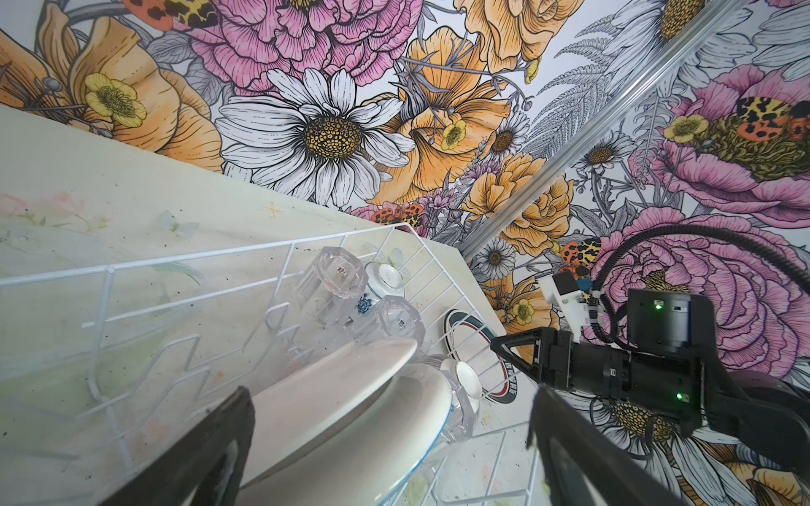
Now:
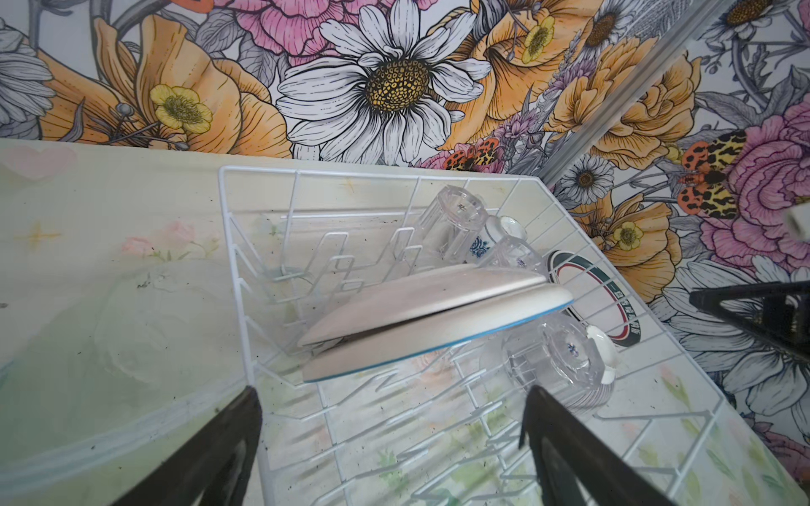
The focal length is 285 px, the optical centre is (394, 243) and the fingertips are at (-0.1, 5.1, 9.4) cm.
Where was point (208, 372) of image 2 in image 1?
[39, 340]
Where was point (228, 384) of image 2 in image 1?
[59, 356]
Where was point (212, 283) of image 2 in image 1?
[83, 258]
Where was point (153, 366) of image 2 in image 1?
out of view
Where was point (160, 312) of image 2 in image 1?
[6, 269]
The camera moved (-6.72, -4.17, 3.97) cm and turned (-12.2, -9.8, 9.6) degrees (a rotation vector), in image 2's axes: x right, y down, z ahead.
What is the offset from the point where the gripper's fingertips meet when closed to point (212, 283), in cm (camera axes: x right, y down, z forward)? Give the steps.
In image 1: (83, 258)
Lens distortion: small
Corrected for the turn = (83, 258) rotated by (12.2, 9.8, -9.6) degrees = (176, 240)
Disparity in y = 240 − 283 = -43 px
Pixels from centre = 240 − 243 = -3 px
Depth = (focal length × move down − pixels from centre × move ahead) / disparity = (285 × (-4.17) − (-3) × 3.97) / (-43) = (-1188.45 − (-11.91)) / (-43) = -1176.54 / (-43) = 27.4 cm
Right of the camera ≈ -17.5 cm
Down from the camera ≈ 3.6 cm
From the fingertips = (right, down, depth) − fingertips = (-17.5, 3.6, 27.4) − (-0.1, 5.1, 9.4) = (-17.4, -1.5, 18.0) cm
Between the fingers? no
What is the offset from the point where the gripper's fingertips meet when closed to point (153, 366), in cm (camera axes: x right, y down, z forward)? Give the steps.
In image 1: out of view, so can't triangulate
Depth by eye ≈ 22.8 cm
Right of the camera ≈ -19.4 cm
Down from the camera ≈ 9.3 cm
From the fingertips = (right, down, depth) − fingertips = (-19.4, 9.3, 22.8) − (-0.1, 5.1, 9.4) = (-19.3, 4.2, 13.4) cm
Between the fingers? no
